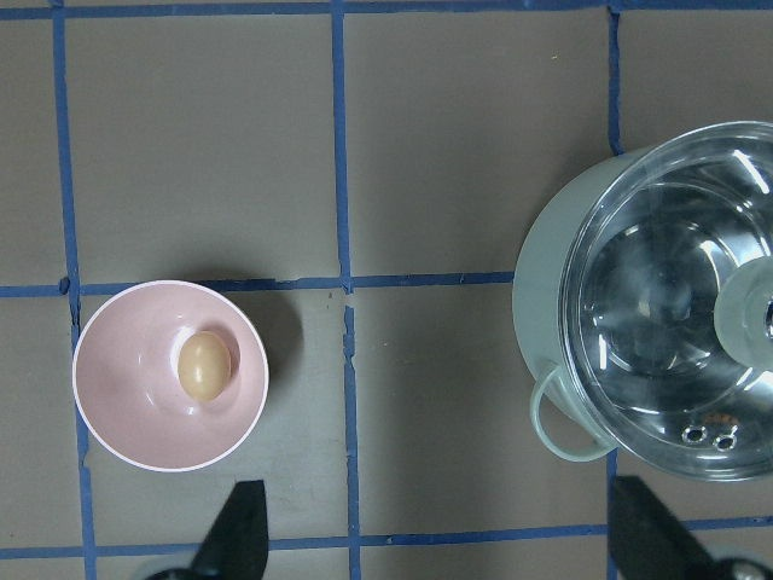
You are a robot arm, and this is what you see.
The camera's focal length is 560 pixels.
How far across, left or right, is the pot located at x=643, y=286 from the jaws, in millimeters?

199 to the right

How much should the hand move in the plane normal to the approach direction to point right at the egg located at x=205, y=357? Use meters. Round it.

0.17 to the left, then 0.03 down

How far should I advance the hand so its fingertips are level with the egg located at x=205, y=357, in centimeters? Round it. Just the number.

30

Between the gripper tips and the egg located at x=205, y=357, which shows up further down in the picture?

the gripper tips

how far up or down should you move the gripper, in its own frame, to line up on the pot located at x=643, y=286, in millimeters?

29 up

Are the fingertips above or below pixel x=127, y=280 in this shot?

below

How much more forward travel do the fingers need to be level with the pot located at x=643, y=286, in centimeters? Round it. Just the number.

31

